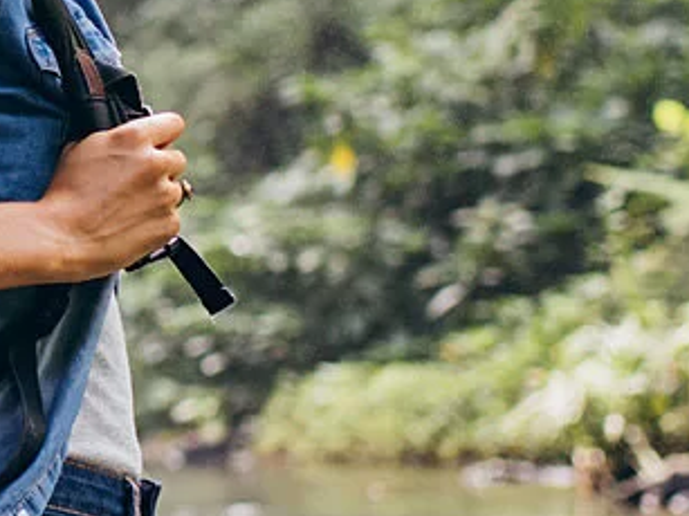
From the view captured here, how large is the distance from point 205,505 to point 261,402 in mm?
5206

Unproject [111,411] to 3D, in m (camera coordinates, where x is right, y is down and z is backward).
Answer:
(-0.16, 0.11, -1.90)

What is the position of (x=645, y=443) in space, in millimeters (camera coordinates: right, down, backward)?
(1308, 814, -12356)

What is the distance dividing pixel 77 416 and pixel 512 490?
1092 cm

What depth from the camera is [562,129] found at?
1600 centimetres

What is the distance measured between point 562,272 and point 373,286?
1168mm

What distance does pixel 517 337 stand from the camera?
593 inches

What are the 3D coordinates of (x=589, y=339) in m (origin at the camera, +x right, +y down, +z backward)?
(1.17, 0.40, -13.54)

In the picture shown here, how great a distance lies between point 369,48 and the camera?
760 inches

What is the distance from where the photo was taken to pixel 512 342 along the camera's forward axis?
15.0 metres

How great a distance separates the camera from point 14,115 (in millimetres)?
1821

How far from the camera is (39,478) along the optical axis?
1.79m

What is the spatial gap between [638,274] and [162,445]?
396 cm

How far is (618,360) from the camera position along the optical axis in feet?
41.2

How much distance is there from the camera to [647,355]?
1254cm

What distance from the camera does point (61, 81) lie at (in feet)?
5.96
